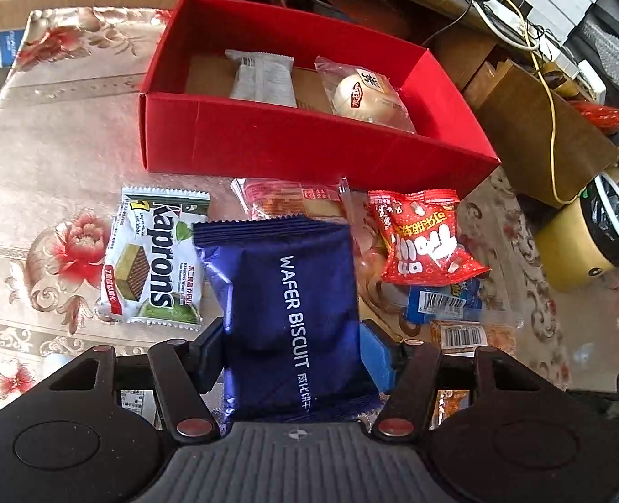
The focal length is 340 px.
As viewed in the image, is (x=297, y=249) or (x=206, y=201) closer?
(x=297, y=249)

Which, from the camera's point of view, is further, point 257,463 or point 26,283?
point 26,283

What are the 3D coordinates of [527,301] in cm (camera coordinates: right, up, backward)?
(22.5, -5.2, -29.8)

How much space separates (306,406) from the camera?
0.431 feet

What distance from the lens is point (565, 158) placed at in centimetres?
54.2

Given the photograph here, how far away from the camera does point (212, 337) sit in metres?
0.12

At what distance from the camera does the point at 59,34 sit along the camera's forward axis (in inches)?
10.30

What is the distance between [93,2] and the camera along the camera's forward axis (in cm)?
26.6

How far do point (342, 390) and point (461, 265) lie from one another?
136 mm

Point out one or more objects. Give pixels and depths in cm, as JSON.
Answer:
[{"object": "blue wafer biscuit packet", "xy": [289, 306], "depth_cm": 13.9}, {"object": "worktop", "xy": [47, 155], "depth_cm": 19.6}, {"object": "red box", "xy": [298, 141], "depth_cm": 21.8}]

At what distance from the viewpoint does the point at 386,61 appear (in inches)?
13.89

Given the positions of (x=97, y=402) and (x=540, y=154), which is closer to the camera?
(x=97, y=402)

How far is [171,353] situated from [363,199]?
0.22m

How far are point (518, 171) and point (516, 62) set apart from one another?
22.7 centimetres

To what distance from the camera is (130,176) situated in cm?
21.5

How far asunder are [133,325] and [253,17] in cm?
30.4

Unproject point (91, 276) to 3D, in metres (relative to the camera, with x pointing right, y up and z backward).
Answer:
(-0.130, -0.015, -0.175)

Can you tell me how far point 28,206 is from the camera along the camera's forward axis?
17.4 cm
